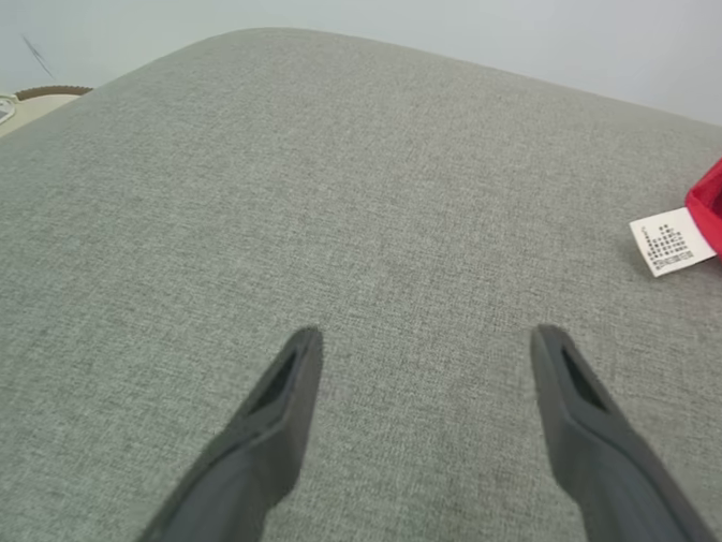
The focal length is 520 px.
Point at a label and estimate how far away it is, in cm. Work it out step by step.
Position in the image: (671, 239)
Edges: (662, 212), (683, 268)
Apparent size = √((683 - 662)² + (268 - 212)²) = 60 px
Physical size ≈ 2.5 cm
Distance from the camera = focal length · physical size / apparent size = 520 · 2.5 / 60 = 21.7 cm
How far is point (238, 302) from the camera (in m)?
0.185
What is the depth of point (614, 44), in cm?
53.5
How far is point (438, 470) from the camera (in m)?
0.155
